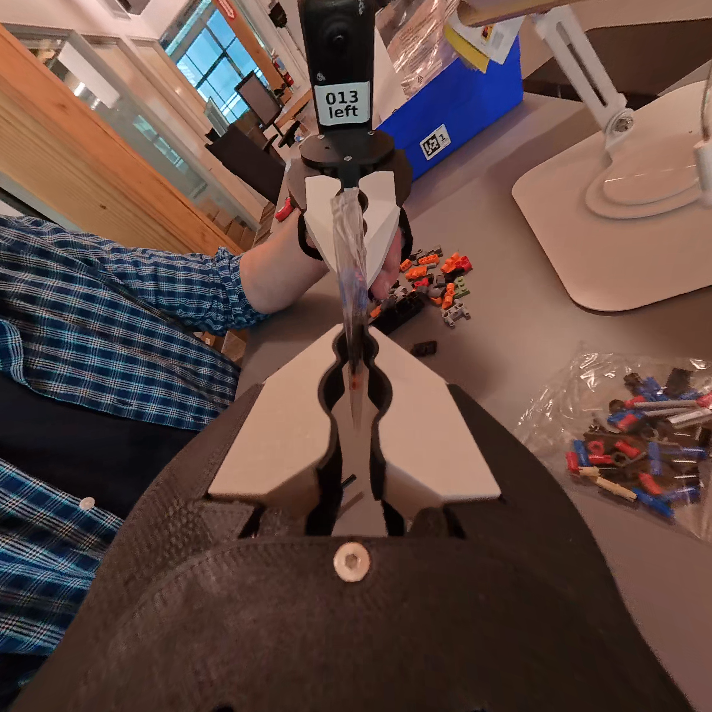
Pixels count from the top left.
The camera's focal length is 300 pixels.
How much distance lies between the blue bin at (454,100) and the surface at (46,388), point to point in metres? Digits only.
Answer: 0.607
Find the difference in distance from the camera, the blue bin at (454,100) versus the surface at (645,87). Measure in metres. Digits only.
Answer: 0.115
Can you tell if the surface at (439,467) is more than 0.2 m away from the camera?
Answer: no
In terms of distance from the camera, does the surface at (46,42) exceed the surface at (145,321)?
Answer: yes
